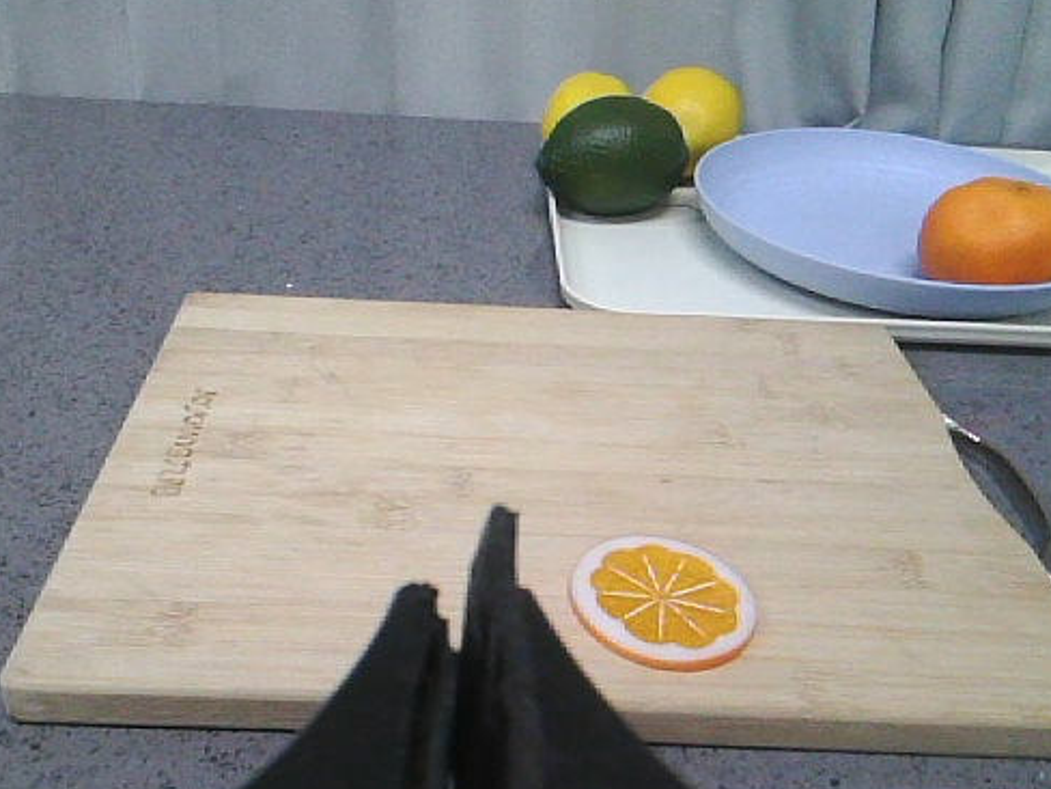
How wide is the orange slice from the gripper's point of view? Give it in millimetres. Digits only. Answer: 57
